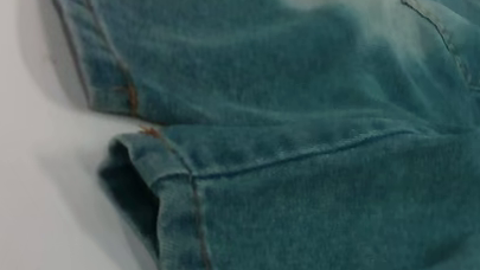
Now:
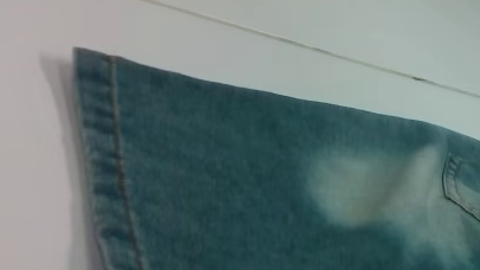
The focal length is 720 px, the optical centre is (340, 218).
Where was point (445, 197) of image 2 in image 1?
[401, 2]
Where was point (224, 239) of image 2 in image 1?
[175, 0]
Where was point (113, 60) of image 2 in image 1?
out of view
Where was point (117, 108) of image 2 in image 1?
out of view
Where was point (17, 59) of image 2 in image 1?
out of view
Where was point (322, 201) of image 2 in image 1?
out of view
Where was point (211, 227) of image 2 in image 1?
out of view
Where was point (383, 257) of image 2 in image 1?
[336, 37]
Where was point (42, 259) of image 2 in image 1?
out of view
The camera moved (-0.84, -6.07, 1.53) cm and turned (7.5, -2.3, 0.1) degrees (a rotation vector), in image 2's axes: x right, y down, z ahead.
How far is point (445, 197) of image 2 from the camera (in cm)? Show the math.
Same point in image 1: (401, 2)
Lens distortion: small
With the camera's turn undone = (401, 2) rotated by (-7.5, 2.3, -0.1) degrees = (428, 101)
Parallax in y = 101 - 197 = -96 px
Pixels from centre = 101 - 218 = -117 px
Depth = (focal length * move down - pixels from centre * move ahead) / parallax = (720 * (-6.07) - (-117) * 1.53) / (-96) = (-4370.4 - (-179.01)) / (-96) = -4191.39 / (-96) = 43.7 cm
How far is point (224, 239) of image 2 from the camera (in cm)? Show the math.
Same point in image 1: (175, 0)
Lens distortion: small
With the camera's turn undone = (175, 0) rotated by (-7.5, 2.3, -0.1) degrees = (209, 101)
Parallax in y = 101 - 239 = -138 px
Pixels from centre = 101 - 218 = -117 px
Depth = (focal length * move down - pixels from centre * move ahead) / parallax = (720 * (-6.07) - (-117) * 1.53) / (-138) = (-4370.4 - (-179.01)) / (-138) = -4191.39 / (-138) = 30.4 cm
